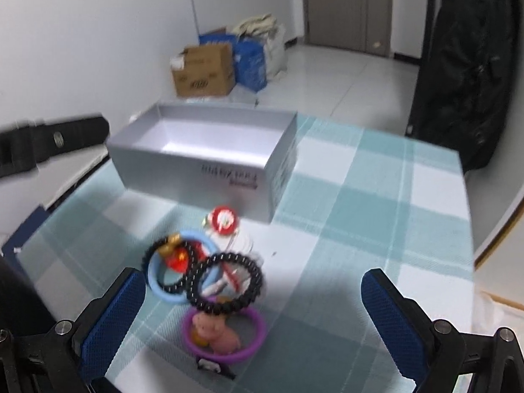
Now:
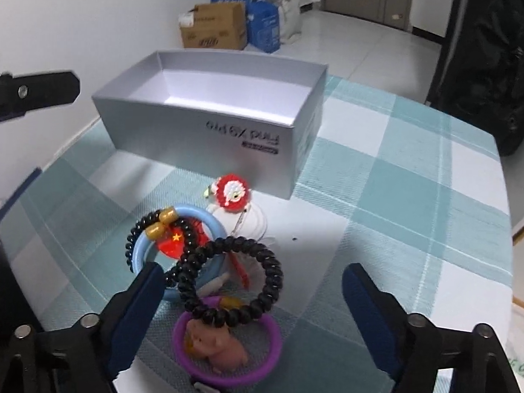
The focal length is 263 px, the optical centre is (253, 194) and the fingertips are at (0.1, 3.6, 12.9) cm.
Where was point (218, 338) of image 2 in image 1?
[216, 324]
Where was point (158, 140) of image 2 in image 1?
[161, 181]
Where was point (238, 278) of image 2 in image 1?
[231, 284]
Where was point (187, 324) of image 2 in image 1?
[192, 319]
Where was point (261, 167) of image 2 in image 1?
[245, 200]
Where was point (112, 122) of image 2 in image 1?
[121, 167]
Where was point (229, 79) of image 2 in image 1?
[218, 127]
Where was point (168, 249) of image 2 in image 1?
[175, 265]
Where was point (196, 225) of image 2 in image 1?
[197, 246]
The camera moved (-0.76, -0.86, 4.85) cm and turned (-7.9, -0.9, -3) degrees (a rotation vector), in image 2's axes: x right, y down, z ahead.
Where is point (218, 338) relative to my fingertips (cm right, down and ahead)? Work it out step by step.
In image 1: (216, 324)
Lens distortion: significant, but it mostly cancels in the depth
Corrected for the turn = (216, 324) rotated by (7.9, 0.9, 3) degrees = (217, 279)
Shift in y = 279 - 338 = -59 px
Pixels from centre = 279 - 194 = 85 px
Depth = (focal length * move down - pixels from centre * move ahead) / shift = (263 * (-0.86) - 85 * 4.85) / (-59) = (-226.18 - 412.25) / (-59) = -638.43 / (-59) = 10.8 cm
Right of the camera: about -1.6 cm
Down from the camera: about 6.7 cm
Offset = (right, down, depth) - fingertips = (-1.6, 6.7, 10.8) - (0.1, 3.6, 12.9) = (-1.7, 3.1, -2.1) cm
Between the fingers? no
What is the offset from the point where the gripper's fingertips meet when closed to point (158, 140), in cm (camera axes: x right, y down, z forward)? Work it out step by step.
In image 1: (161, 181)
Lens distortion: too large to triangulate
Depth: about 19.5 cm
Right of the camera: about -7.5 cm
Down from the camera: about -4.2 cm
Offset = (right, down, depth) - fingertips = (-7.5, -4.2, 19.5) - (0.1, 3.6, 12.9) = (-7.6, -7.8, 6.6) cm
Between the fingers? no
